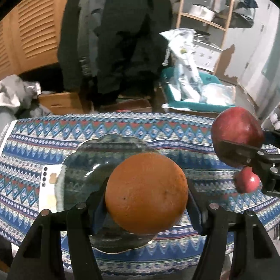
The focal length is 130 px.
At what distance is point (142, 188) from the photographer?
72 millimetres

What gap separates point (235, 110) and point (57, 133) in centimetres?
40.5

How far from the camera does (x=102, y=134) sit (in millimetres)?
346

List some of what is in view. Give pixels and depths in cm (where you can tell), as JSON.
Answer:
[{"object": "white card", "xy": [49, 189], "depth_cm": 24.9}, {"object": "apple", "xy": [236, 131], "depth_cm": 10.4}, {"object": "clear glass plate", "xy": [78, 172]}]

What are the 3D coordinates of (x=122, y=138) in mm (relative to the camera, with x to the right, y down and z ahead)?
(-39, -5, 293)

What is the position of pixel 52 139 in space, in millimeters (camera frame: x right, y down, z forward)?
(-251, -5, 321)

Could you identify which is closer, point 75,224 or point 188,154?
point 75,224

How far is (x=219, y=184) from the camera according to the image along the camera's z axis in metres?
0.29

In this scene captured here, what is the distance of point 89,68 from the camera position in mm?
460

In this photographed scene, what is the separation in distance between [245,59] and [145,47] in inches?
65.38

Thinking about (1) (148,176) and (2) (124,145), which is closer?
(1) (148,176)

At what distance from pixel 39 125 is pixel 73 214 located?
15.78 inches

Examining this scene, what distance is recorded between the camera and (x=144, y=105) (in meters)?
0.73

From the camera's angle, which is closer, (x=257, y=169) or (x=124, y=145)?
(x=257, y=169)

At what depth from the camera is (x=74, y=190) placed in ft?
0.86

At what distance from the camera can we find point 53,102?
699 millimetres

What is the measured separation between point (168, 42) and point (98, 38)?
0.828 feet

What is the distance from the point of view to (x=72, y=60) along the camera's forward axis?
425mm
